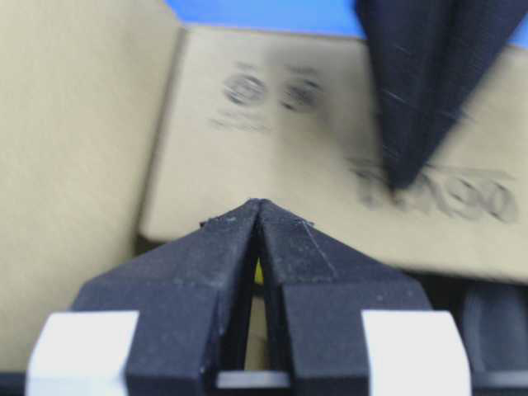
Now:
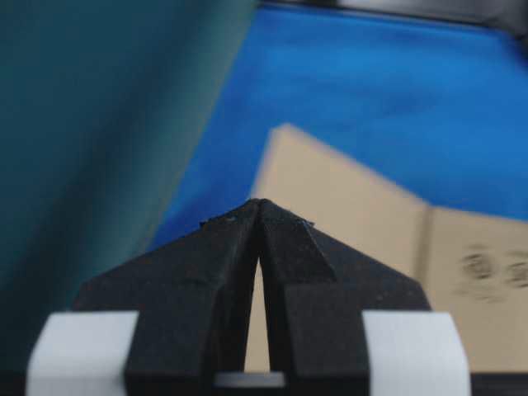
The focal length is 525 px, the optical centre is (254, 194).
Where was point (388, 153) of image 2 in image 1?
hidden
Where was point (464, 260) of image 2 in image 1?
[222, 84]
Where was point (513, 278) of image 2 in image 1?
[281, 100]
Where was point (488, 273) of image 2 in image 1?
[252, 97]
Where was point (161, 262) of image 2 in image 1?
on the gripper
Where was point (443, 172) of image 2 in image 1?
hidden
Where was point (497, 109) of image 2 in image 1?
out of view
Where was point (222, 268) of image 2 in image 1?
on the gripper
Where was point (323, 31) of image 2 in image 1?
out of view
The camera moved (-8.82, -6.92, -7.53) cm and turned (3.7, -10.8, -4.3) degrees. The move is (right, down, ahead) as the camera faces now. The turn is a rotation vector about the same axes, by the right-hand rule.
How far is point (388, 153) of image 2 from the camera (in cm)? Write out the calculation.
In image 1: hidden, so can't triangulate
Depth by eye ≈ 49.0 cm
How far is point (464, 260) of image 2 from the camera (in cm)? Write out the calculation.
In image 1: (222, 84)
Lens distortion: small
Corrected for the turn = (222, 84) rotated by (-3.7, 10.8, 4.3) degrees = (328, 120)
Parallax in y = 120 - 260 = -140 px
Pixels from centre = 120 - 194 = -74 px
Depth = (focal length · move down - pixels from centre · move ahead) / parallax = (525 · (-6.92) - (-74) · (-7.53)) / (-140) = (-3633 - 557.22) / (-140) = -4190.22 / (-140) = 29.9 cm
